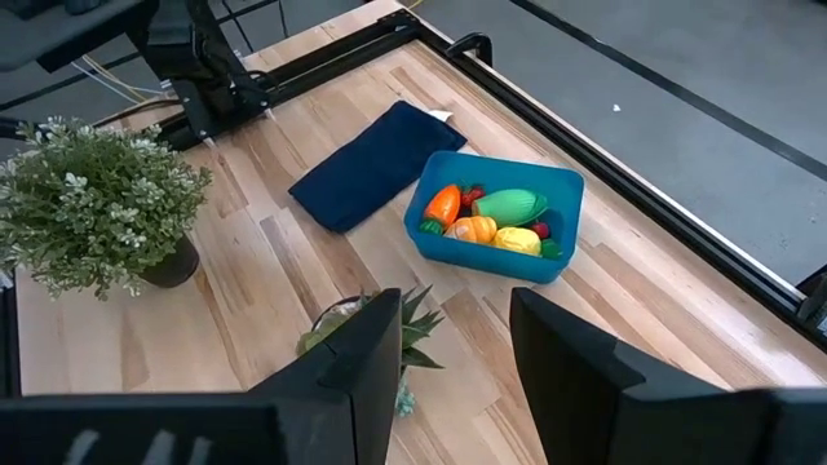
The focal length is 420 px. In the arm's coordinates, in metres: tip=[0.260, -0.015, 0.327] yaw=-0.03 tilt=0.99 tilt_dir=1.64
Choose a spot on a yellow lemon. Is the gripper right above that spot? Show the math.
Yellow lemon: pixel (517, 239)
Going straight down, the gripper lands: below the picture
Gap right in the picture: about 0.052 m
Gap up in the picture: about 0.216 m
Picture right, in the arm's axes = (cos(yaw), sin(yaw)) = (cos(-0.03), sin(-0.03)) = (1.000, -0.030)
Picture up, in the arm's axes = (-sin(yaw), cos(yaw)) = (0.030, 1.000)
Move = gap right * picture right + gap up * picture up = 0.052 * (1.000, -0.030) + 0.216 * (0.030, 1.000) = (0.058, 0.214) m
New position = tip + move = (0.260, -0.015) + (0.058, 0.214) = (0.318, 0.199) m
Distance to move = sqrt(0.058^2 + 0.214^2) = 0.222 m
Lined up (within 0.02 m)? 0.222 >= 0.02, so no
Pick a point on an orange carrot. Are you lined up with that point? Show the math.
Orange carrot: pixel (442, 204)
Going straight down, the gripper lands: below the picture
Gap right in the picture: about -0.030 m
Gap up in the picture: about 0.282 m
Picture right, in the arm's axes = (cos(yaw), sin(yaw)) = (cos(-0.03), sin(-0.03)) = (1.000, -0.030)
Picture up, in the arm's axes = (-sin(yaw), cos(yaw)) = (0.030, 1.000)
Move = gap right * picture right + gap up * picture up = -0.030 * (1.000, -0.030) + 0.282 * (0.030, 1.000) = (-0.022, 0.283) m
New position = tip + move = (0.260, -0.015) + (-0.022, 0.283) = (0.238, 0.268) m
Distance to move = sqrt((-0.022)^2 + 0.283^2) = 0.284 m
Lined up (within 0.02 m)? 0.284 >= 0.02, so no
